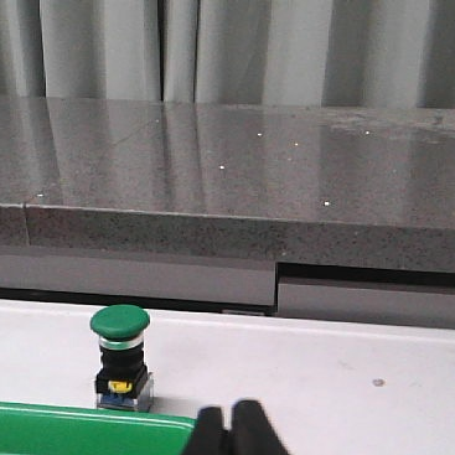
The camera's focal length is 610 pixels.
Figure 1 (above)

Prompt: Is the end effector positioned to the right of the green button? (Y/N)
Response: Y

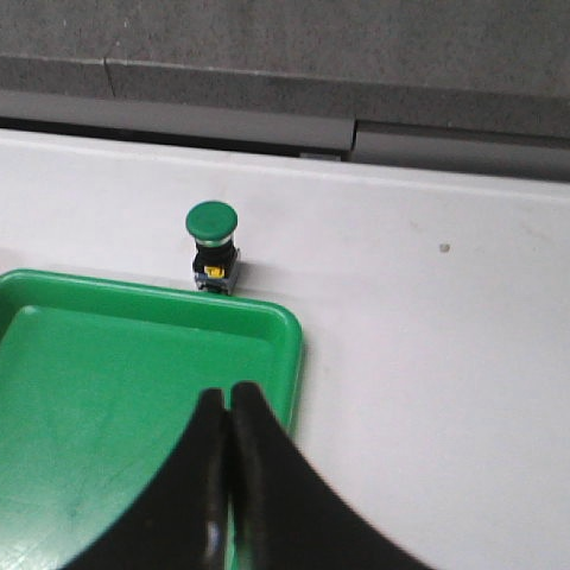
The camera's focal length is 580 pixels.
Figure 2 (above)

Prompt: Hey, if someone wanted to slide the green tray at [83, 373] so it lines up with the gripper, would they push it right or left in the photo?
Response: right

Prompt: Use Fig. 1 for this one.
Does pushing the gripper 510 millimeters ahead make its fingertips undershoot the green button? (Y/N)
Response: N

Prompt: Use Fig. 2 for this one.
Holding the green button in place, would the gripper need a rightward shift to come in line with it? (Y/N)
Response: N

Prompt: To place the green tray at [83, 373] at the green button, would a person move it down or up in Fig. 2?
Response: up

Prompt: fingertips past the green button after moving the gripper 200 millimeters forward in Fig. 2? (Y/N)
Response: N

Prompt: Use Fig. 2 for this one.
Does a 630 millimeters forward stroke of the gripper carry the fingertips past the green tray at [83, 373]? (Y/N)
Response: Y

